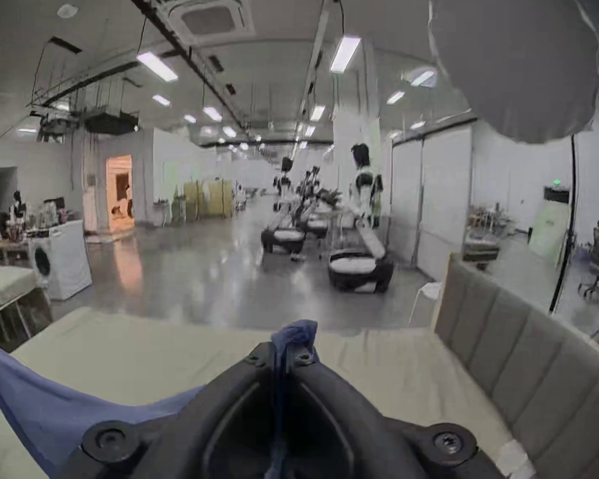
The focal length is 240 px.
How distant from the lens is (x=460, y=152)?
2.079m

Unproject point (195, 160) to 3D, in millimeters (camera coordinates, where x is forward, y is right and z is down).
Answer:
(7781, -3726, -2916)

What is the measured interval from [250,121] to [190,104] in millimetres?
2348

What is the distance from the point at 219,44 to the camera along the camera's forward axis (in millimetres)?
4704

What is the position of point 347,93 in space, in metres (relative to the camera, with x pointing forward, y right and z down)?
(5.256, 1.286, -3.721)

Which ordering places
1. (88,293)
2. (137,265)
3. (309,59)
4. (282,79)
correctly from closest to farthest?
(88,293) < (137,265) < (309,59) < (282,79)

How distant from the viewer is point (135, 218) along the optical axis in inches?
243.80

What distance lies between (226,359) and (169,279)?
2429 mm

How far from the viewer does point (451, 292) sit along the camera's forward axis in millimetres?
903

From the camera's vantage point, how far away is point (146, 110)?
22.140 feet

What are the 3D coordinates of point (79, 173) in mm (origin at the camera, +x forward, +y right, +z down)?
(4950, -6699, -2110)

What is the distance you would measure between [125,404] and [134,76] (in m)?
9.033

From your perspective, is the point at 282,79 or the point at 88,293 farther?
the point at 282,79

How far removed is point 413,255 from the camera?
3.179 meters

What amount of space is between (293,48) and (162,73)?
3.742 meters

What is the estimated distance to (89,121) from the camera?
4.161 metres

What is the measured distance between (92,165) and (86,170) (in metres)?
0.282

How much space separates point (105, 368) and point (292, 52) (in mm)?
7505

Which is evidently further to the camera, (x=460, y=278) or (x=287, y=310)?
(x=287, y=310)

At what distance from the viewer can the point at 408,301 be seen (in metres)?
2.254

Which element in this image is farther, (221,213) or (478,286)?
(221,213)

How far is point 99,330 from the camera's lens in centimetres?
82.8

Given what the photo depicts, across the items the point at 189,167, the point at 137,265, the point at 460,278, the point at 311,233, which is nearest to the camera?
the point at 460,278
